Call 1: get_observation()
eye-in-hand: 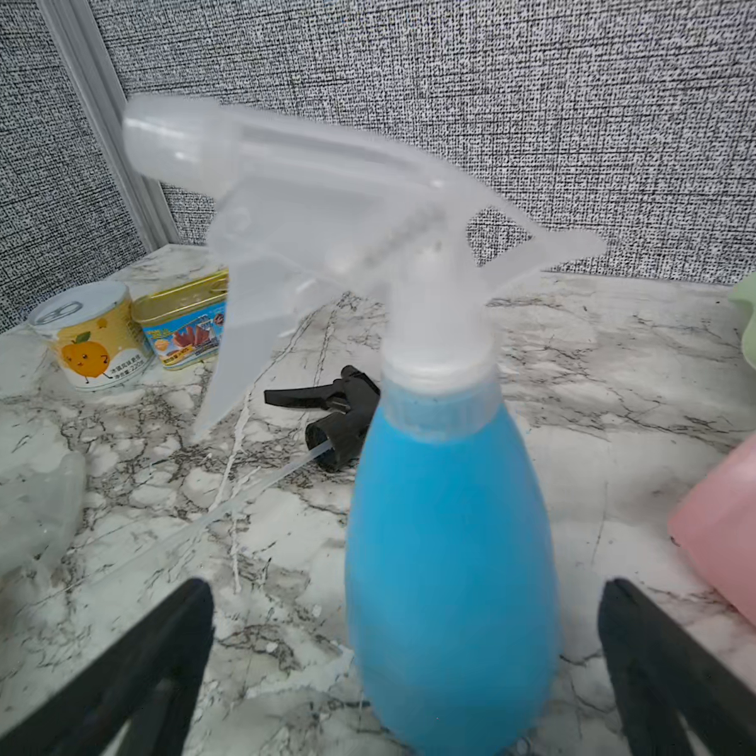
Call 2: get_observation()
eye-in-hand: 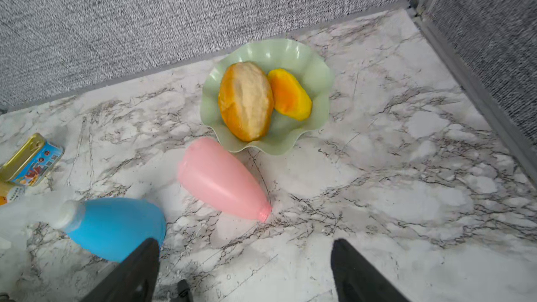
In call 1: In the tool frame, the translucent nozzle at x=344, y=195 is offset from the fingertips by 0.6 inches left, 3.1 inches up and 1.2 inches forward.
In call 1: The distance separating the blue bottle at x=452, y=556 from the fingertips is 0.7 inches.
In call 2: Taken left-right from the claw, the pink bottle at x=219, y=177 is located 1.5 inches left.
